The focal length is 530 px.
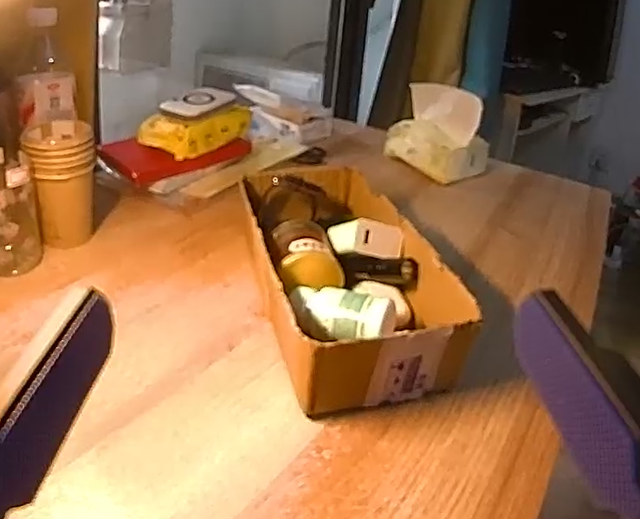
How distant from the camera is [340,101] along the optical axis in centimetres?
138.3

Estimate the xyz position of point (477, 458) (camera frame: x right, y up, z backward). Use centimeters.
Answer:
(10.2, -13.5, -32.2)

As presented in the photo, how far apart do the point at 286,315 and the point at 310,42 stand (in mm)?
2367

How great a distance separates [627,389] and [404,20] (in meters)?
1.370

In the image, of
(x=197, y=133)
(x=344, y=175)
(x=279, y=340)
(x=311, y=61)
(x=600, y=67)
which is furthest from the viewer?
(x=311, y=61)

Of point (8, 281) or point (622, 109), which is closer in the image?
point (8, 281)

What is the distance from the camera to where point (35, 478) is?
0.080 meters

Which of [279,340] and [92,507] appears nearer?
[92,507]

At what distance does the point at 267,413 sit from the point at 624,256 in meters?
2.125

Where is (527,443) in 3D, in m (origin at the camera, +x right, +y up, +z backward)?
(0.141, -0.133, -0.332)

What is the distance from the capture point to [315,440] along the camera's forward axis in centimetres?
33.1

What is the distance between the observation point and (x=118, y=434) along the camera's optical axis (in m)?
0.312

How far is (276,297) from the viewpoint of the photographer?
1.285 ft

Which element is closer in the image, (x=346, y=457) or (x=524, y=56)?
(x=346, y=457)

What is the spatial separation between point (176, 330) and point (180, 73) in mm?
2418

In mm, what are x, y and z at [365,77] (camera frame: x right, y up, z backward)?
(130, 512, -1431)

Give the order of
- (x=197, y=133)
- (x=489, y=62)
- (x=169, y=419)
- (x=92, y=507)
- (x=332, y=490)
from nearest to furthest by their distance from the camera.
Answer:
(x=92, y=507), (x=332, y=490), (x=169, y=419), (x=197, y=133), (x=489, y=62)

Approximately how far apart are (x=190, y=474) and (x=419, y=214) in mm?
420

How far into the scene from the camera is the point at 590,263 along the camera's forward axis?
54.2cm

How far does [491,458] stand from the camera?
321mm

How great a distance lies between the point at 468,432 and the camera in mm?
343

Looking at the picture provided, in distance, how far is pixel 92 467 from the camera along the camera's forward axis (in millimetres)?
285

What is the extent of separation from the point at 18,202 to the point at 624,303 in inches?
76.90
